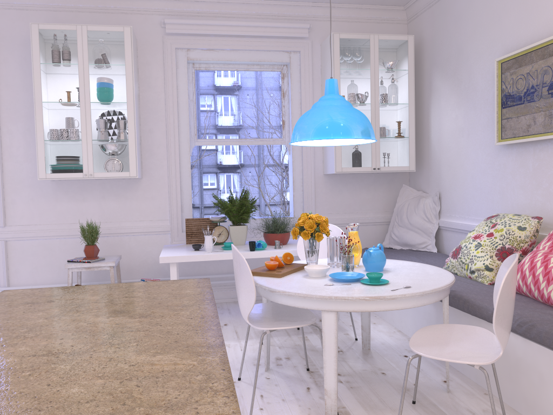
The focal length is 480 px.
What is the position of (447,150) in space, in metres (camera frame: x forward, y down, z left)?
(4.32, -0.51, -1.55)

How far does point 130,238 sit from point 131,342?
12.4ft

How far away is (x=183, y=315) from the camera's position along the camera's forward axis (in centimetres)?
118

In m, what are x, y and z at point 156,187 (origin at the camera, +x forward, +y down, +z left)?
(4.62, -0.20, 1.15)

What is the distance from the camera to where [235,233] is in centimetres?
419

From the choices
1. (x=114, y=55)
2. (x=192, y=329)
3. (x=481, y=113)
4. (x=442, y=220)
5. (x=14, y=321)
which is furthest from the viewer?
(x=442, y=220)

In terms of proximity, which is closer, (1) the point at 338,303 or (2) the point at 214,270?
(1) the point at 338,303

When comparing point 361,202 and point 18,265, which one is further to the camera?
point 361,202

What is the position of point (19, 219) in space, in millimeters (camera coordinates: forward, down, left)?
(4409, 107, 2364)

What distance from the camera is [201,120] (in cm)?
481

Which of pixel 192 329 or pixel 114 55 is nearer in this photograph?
pixel 192 329

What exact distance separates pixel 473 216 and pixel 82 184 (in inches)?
138

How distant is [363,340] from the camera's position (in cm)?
330

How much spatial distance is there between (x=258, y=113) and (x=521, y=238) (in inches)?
111

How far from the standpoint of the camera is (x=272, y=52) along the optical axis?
4793 mm

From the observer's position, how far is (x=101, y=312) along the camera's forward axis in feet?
4.03

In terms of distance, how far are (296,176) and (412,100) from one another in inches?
53.3

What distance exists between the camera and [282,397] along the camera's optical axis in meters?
2.59

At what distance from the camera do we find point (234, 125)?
192 inches

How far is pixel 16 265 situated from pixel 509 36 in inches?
179

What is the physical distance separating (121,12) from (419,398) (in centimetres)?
409

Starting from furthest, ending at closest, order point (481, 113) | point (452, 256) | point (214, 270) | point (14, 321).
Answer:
point (214, 270) > point (481, 113) > point (452, 256) > point (14, 321)

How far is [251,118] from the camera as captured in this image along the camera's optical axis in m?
4.90
